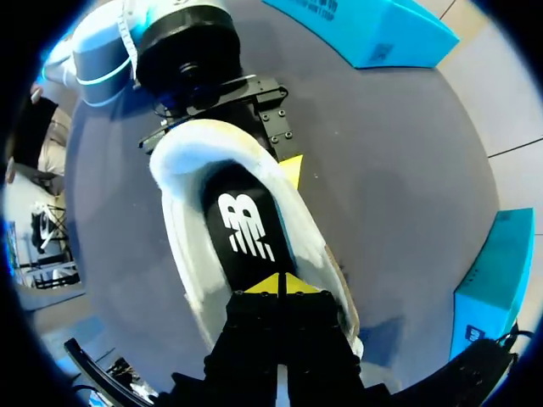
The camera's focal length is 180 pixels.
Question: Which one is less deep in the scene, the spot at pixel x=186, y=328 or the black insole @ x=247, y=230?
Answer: the black insole @ x=247, y=230

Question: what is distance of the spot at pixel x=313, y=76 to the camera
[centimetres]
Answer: 19 cm

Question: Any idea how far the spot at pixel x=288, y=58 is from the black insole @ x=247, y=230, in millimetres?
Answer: 245 mm

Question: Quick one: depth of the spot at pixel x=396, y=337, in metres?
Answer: 0.17 m

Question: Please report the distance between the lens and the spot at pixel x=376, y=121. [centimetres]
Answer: 19 cm

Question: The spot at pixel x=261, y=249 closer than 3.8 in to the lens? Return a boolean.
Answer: false

